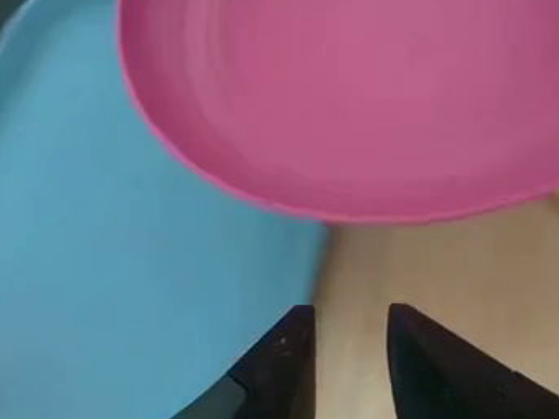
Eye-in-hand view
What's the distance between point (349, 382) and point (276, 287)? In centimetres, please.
7.4cm.
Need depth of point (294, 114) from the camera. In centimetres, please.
21.4cm.
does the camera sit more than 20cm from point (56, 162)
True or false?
True.
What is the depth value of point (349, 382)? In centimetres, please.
29.2cm.
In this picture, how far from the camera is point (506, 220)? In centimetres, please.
30.1cm.
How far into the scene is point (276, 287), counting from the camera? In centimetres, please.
32.8cm.
